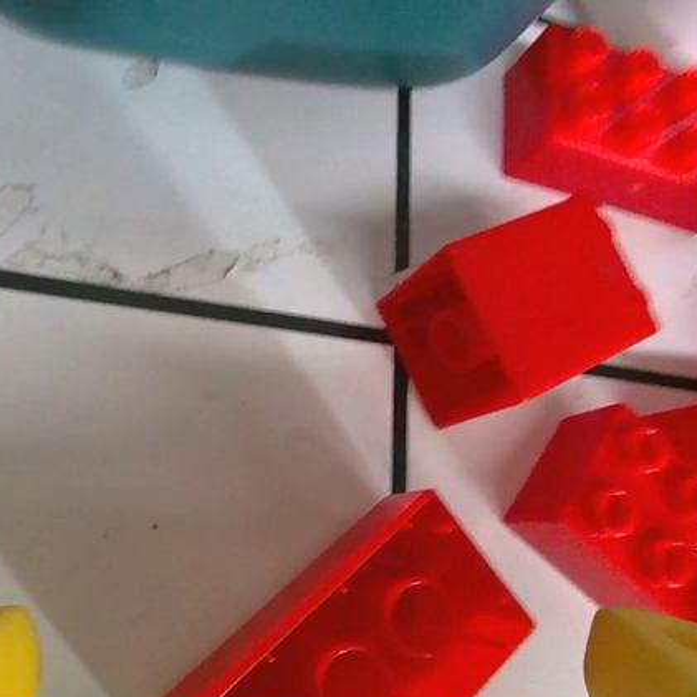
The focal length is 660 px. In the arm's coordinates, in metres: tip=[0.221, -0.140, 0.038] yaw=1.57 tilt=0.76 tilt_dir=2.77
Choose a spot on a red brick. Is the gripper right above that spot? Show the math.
Red brick: pixel (338, 663)
Spot straight below the gripper: (279, 628)
Offset right in the image: about 0.011 m
Offset up in the image: about -0.007 m
Image right, in the arm's axes = (cos(yaw), sin(yaw)) = (cos(1.57), sin(1.57)) = (0.001, 1.000)
Image up, in the arm's axes = (-sin(yaw), cos(yaw)) = (-1.000, 0.001)
Move = offset right * image right + offset up * image up = 0.011 * (0.001, 1.000) + (-0.007) * (-1.000, 0.001) = (0.007, 0.011) m
New position = tip + move = (0.221, -0.140) + (0.007, 0.011) = (0.228, -0.129) m
Distance to move = sqrt(0.007^2 + 0.011^2) = 0.013 m
Lined up (within 0.02 m)? 0.013 < 0.02, so yes
